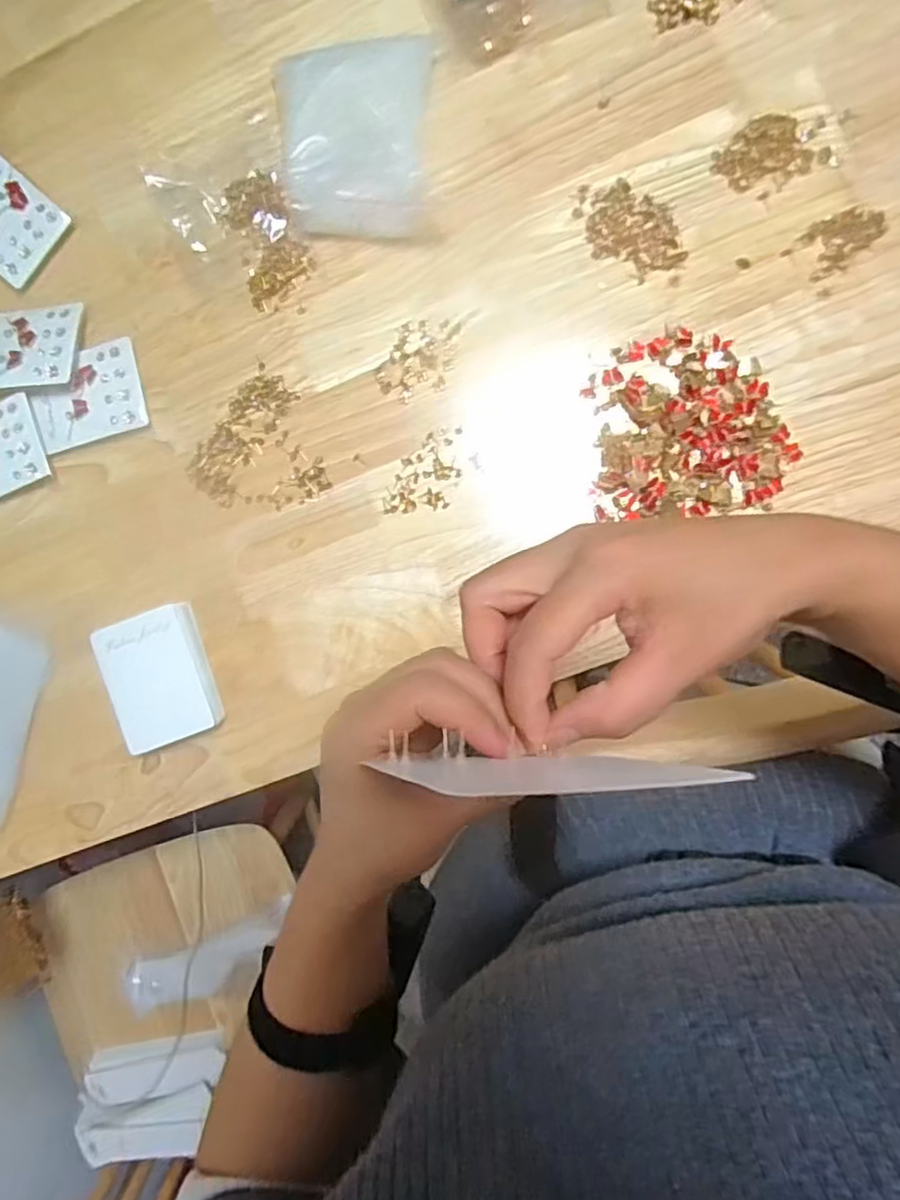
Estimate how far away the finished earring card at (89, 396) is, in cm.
59.7
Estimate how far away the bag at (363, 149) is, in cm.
54.6
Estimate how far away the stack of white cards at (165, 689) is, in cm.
56.8
